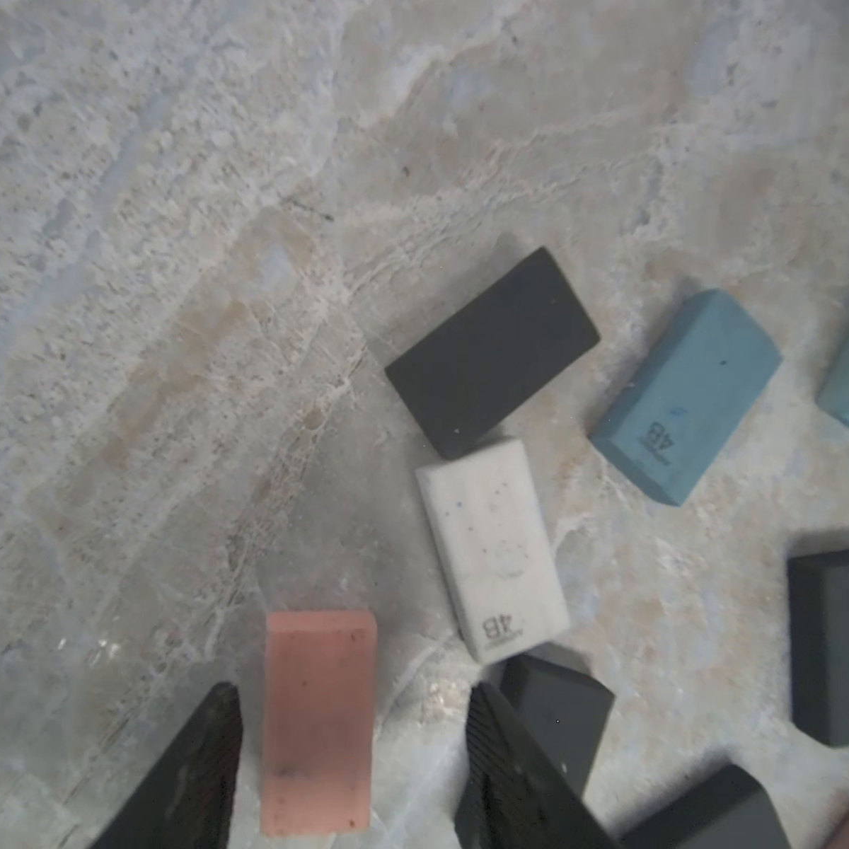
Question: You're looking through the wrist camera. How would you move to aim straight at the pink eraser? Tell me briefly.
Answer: Needs 8 mm to the left and 11 mm down to point at the pink eraser.

